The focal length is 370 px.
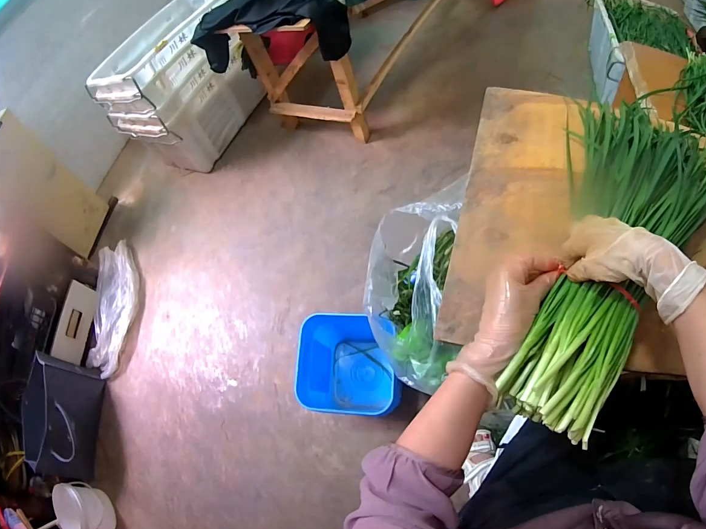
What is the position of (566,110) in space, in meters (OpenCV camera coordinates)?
(0.347, -0.260, 0.506)

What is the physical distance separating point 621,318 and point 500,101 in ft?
1.39

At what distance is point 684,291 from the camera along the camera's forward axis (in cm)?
20.7

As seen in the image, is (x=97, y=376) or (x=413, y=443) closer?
(x=413, y=443)

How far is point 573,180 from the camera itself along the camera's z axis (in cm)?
45.6

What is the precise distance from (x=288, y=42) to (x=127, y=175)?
3.549ft

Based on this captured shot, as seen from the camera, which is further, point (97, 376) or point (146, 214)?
point (146, 214)

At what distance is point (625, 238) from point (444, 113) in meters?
1.24

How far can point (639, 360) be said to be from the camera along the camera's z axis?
34.6 centimetres

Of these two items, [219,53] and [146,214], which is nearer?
[219,53]

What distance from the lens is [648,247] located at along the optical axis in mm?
238

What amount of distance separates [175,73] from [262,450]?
1.27 metres

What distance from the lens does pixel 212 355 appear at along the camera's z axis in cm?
115.0

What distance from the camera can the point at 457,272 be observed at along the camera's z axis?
1.484 ft

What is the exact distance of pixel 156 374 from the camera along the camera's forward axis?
46.41 inches

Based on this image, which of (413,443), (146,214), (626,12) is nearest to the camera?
(413,443)

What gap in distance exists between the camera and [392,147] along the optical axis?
4.355 feet

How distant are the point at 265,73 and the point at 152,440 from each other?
136.8cm

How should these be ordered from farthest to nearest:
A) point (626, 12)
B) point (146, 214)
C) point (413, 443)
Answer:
point (146, 214)
point (626, 12)
point (413, 443)

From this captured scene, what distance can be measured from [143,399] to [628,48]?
1.94m

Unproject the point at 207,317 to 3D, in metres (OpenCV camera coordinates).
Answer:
(-0.509, 0.182, 1.217)

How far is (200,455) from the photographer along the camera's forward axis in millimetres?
1015

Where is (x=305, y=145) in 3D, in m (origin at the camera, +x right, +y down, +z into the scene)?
(-0.203, -0.471, 1.440)
